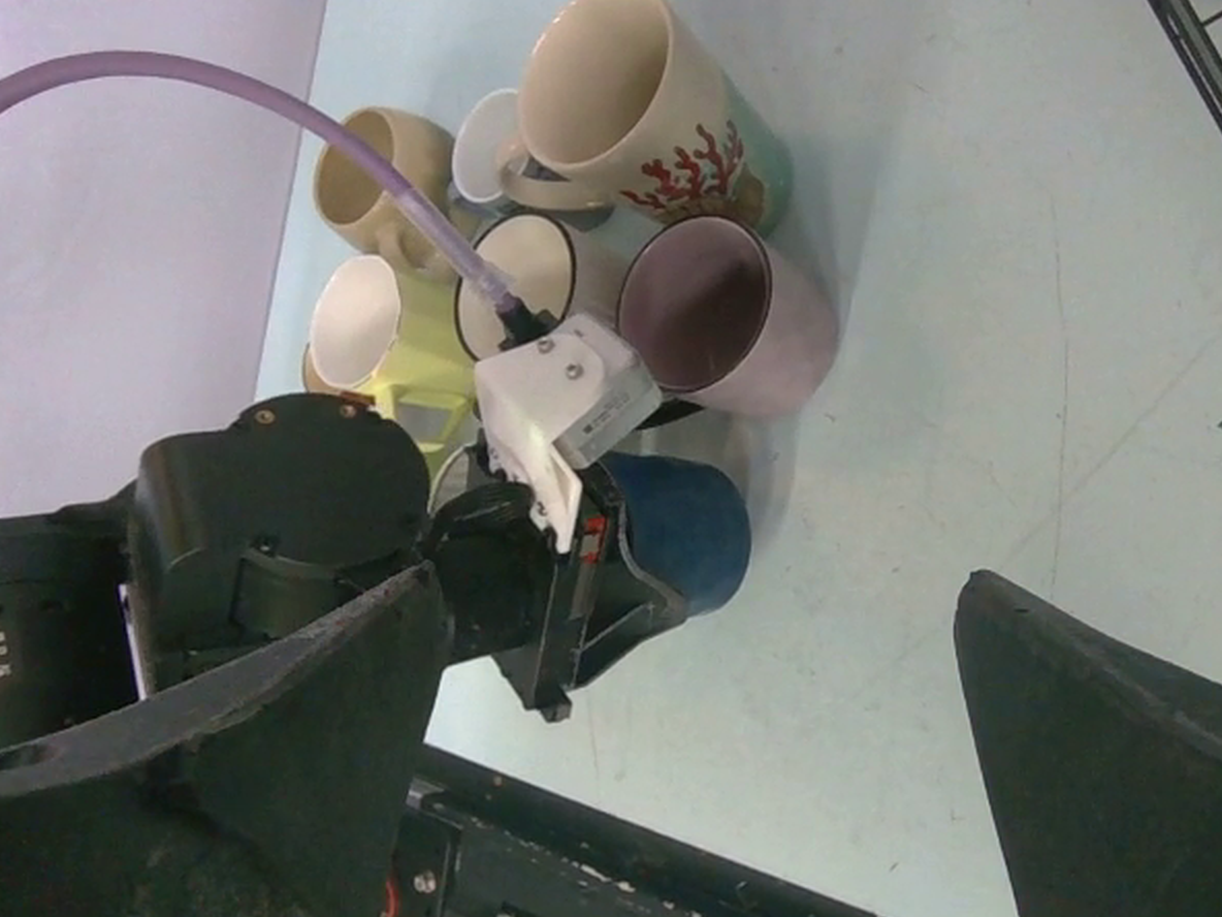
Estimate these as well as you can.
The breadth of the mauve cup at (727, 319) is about eleven centimetres.
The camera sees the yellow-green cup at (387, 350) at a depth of fifty-one centimetres.
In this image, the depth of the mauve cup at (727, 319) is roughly forty-nine centimetres.
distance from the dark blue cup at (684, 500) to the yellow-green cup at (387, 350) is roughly twenty-one centimetres
